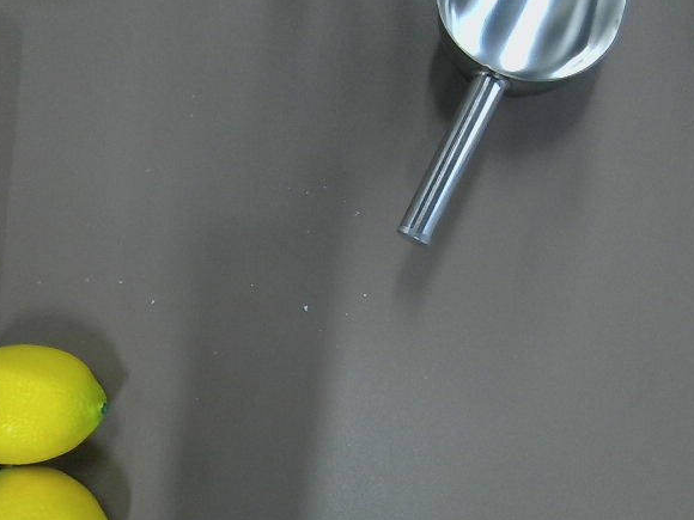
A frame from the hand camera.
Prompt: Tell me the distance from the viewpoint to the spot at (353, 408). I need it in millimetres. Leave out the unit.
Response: 338

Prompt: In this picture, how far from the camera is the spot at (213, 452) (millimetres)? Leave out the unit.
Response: 346

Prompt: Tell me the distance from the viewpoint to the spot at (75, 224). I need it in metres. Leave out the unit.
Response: 0.351

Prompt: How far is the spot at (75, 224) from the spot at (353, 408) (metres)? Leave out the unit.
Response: 0.211

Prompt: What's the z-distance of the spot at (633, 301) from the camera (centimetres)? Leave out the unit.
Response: 32.3

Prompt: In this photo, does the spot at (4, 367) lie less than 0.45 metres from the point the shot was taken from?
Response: yes

